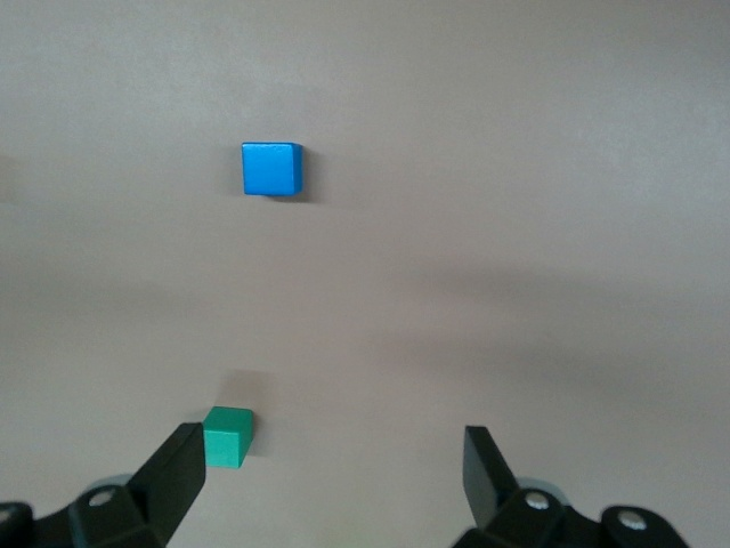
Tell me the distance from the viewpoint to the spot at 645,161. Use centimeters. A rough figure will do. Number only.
46
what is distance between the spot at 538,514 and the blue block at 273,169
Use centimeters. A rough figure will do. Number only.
39
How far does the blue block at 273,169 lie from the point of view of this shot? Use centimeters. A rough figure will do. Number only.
43
